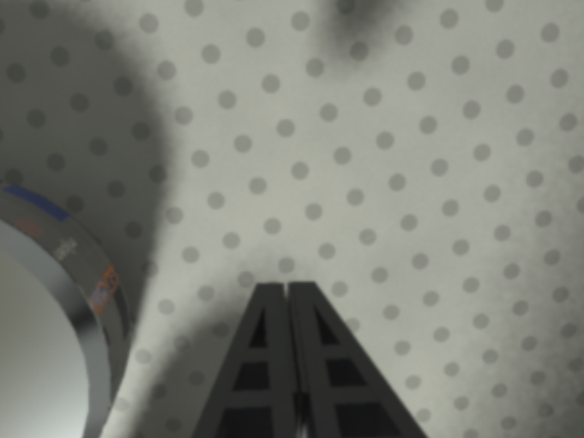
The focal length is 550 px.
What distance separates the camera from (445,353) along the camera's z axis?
0.17 m

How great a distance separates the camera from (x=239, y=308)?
0.511 feet

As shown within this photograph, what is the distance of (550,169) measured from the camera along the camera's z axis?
156mm

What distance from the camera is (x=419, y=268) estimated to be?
0.16m

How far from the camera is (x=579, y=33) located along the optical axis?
0.486 feet

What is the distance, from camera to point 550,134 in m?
0.15

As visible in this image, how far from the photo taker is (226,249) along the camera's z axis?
0.496 feet

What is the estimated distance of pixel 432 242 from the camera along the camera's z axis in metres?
0.16

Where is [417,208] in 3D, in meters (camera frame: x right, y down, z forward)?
(0.034, -0.003, 0.154)

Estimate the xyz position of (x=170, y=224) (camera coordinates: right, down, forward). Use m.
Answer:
(-0.033, 0.002, 0.148)

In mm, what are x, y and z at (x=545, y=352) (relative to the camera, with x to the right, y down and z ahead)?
(75, 40, 169)

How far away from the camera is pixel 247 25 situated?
0.14 m
